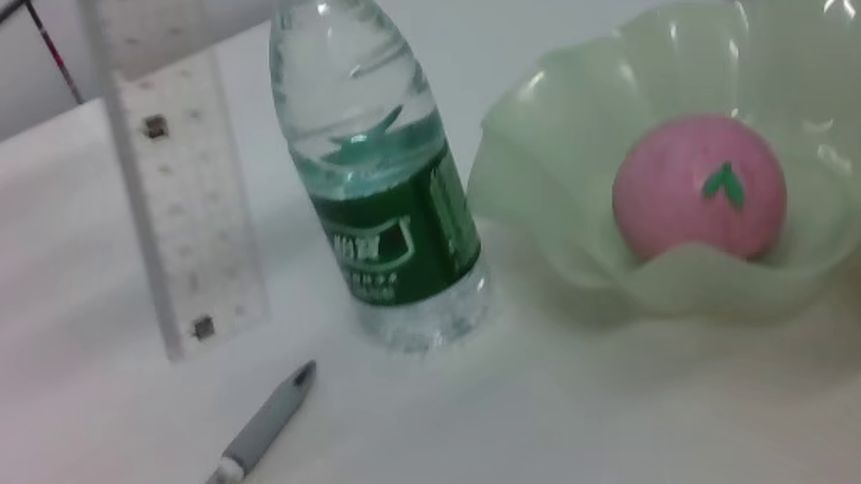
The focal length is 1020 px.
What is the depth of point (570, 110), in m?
0.486
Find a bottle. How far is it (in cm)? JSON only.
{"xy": [369, 157], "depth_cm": 37.6}
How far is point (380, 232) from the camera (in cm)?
38.9
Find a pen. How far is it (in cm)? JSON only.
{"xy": [226, 473], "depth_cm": 38.2}
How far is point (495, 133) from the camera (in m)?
0.453
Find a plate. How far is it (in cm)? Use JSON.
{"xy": [564, 157], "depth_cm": 47.5}
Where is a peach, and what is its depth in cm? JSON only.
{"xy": [702, 185], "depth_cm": 38.6}
